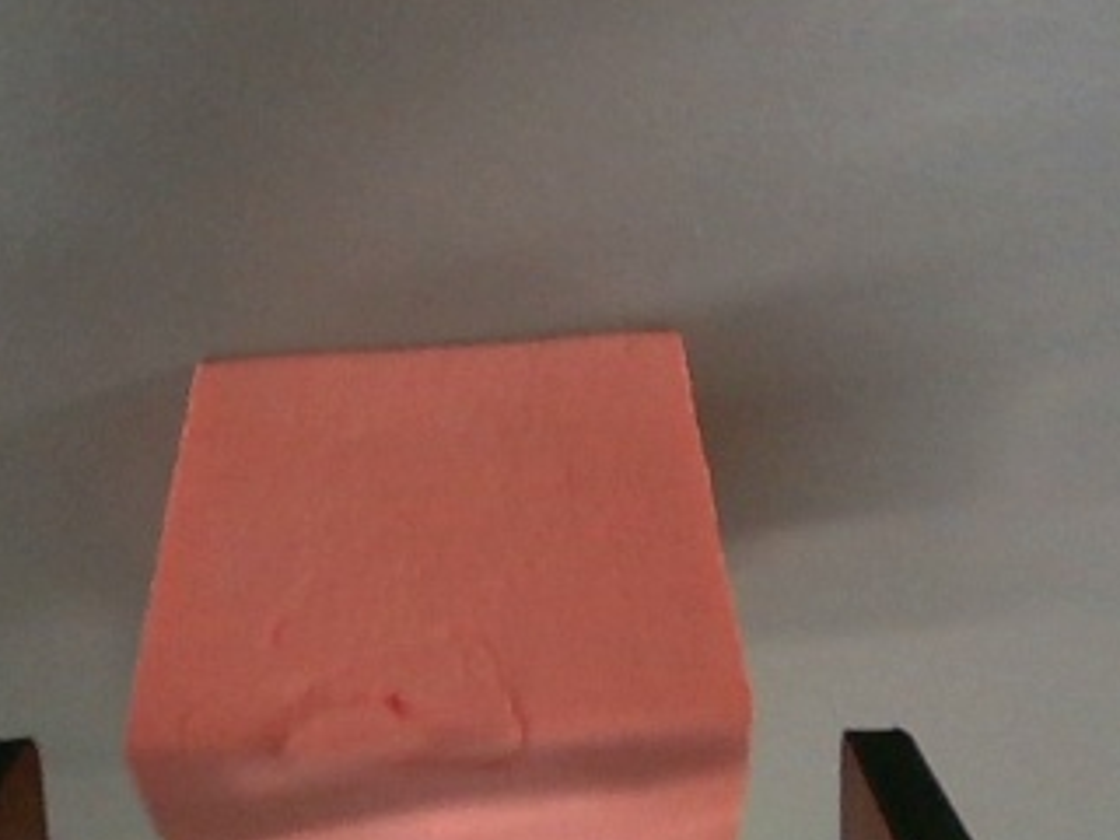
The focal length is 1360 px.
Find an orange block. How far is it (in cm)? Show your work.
Location: (446, 670)
Opposite edges: (131, 708), (742, 667)
Size in the image = sqrt((742 - 131)**2 + (708 - 667)**2) = 612 px
Actual size ~ 6.1 cm
Depth = focal length * actual size / size in the image = 1360 * 6.1 / 612 = 13.6 cm
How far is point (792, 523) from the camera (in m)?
0.192
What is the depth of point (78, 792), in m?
0.221
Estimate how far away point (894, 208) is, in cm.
16.0
